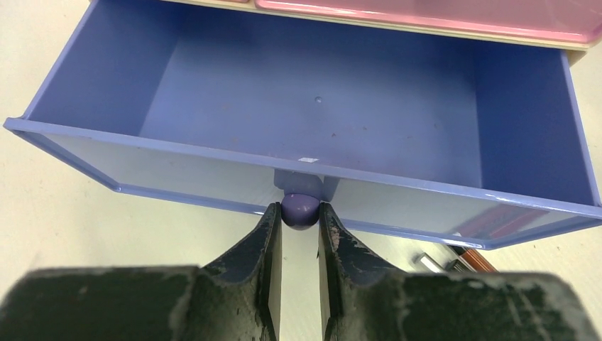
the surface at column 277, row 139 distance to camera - 0.20 m
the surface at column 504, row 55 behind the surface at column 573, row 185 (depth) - 0.06 m
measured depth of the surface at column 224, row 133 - 0.20 m
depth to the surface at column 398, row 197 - 0.12 m
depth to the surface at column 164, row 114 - 0.20 m
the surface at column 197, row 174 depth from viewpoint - 0.13 m
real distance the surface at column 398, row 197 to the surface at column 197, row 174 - 0.09 m
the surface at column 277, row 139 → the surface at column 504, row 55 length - 0.15 m
